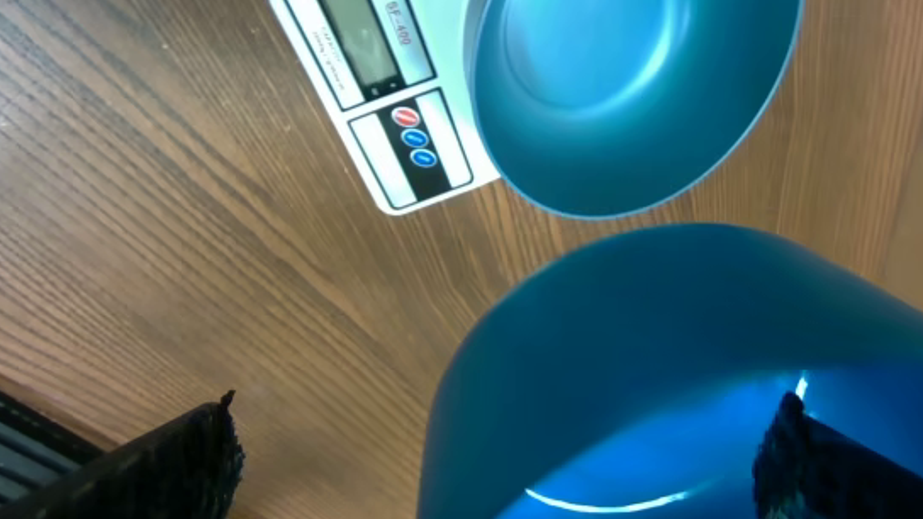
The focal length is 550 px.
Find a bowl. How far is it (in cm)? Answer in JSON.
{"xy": [645, 73], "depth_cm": 32.4}
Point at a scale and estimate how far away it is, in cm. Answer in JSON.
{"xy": [380, 80], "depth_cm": 29.6}
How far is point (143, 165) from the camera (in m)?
0.293
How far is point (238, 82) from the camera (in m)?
0.287
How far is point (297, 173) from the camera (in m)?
0.328
